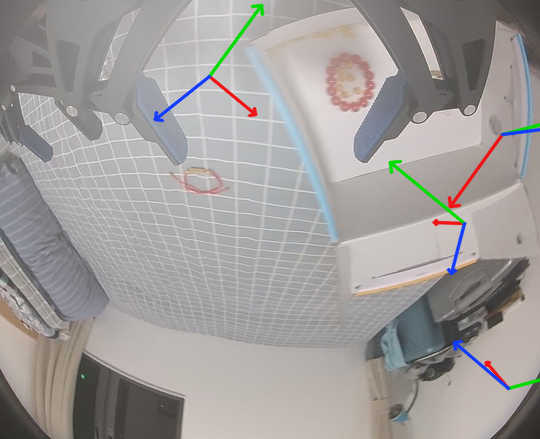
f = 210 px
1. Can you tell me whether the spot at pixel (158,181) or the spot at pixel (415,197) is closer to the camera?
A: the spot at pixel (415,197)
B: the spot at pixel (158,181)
A
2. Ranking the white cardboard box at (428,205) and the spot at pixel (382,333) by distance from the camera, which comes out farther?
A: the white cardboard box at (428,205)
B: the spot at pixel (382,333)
B
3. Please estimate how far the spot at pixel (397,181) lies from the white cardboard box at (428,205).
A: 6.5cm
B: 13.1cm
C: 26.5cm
A
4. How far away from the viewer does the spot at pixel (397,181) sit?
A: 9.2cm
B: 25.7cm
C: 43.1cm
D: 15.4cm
B
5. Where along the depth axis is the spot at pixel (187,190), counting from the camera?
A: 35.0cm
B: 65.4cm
A
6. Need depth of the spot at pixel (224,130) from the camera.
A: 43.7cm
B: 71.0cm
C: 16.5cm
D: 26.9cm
D
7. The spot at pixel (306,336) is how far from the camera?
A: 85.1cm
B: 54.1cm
A
